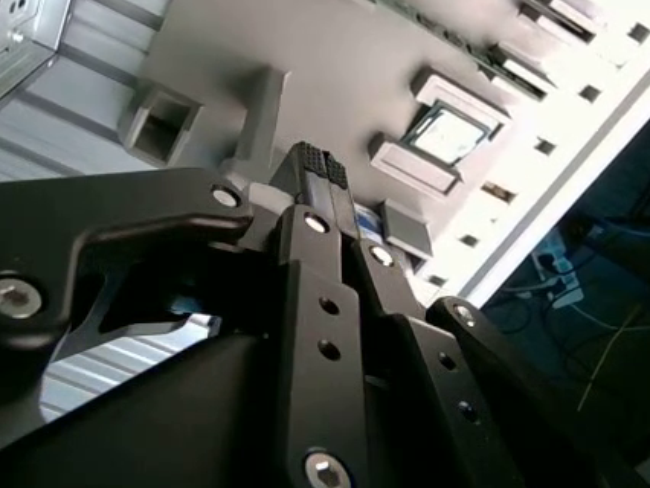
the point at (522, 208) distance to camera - 16.1 inches
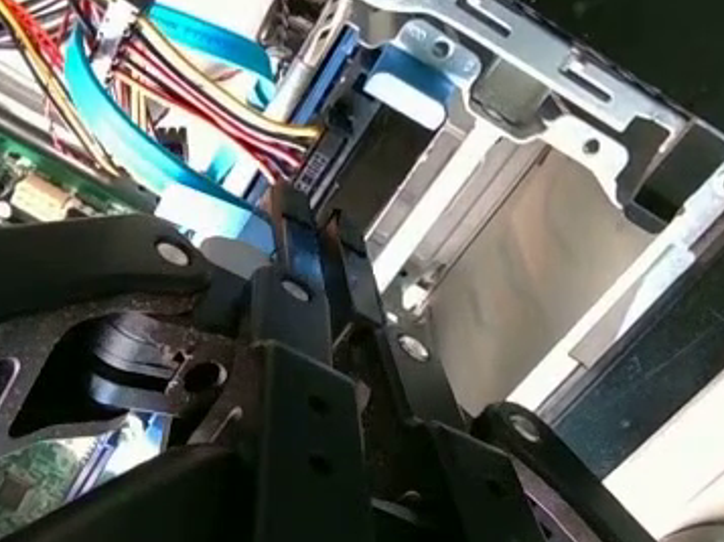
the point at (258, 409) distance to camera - 3.5 inches
